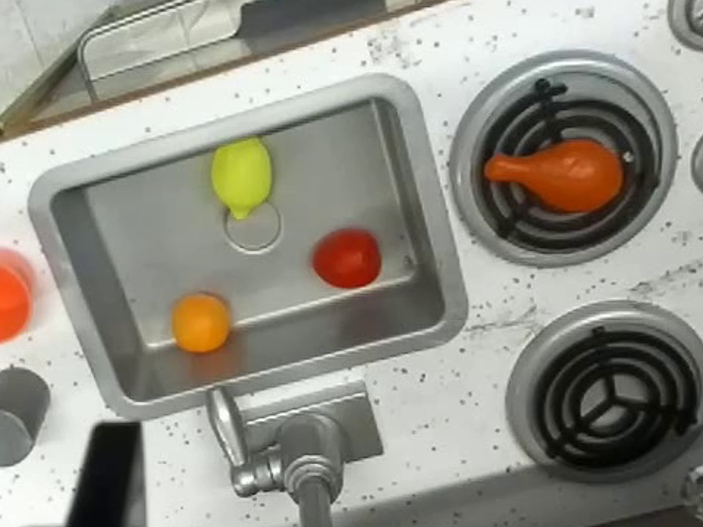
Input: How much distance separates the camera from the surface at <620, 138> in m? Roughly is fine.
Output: 0.65
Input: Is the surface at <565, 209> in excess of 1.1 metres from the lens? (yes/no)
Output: No
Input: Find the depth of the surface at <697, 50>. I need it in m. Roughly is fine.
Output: 0.65
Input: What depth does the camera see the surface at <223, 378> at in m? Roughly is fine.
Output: 0.71
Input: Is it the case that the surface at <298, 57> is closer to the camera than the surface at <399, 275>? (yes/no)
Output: Yes
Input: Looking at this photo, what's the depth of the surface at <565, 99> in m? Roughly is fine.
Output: 0.65
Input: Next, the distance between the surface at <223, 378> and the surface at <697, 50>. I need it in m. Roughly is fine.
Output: 0.35
